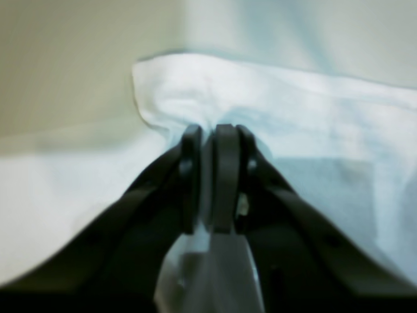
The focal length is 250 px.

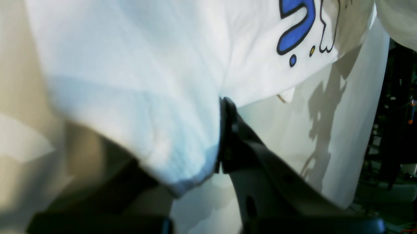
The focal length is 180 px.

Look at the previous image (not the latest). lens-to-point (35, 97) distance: 5.5 in.
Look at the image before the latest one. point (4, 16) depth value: 5.3 in.
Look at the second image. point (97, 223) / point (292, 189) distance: 2.2 in.
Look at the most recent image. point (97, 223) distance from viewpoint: 1.5 in.
